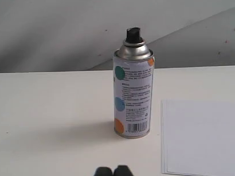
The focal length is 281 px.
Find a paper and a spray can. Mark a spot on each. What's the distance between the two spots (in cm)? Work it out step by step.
Paper: pixel (228, 140), depth ≈ 44.4 cm
Spray can: pixel (133, 94), depth ≈ 41.0 cm
Gap in the image plane ≈ 16.7 cm
Depth gap = 44.4 − 41.0 = 3.4 cm
Total distance = √(gap in the image plane² + depth gap²) = √(16.7² + 3.4²) = 17.0 cm
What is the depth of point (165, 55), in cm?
78.8
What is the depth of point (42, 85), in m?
0.635
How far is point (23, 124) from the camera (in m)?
0.499
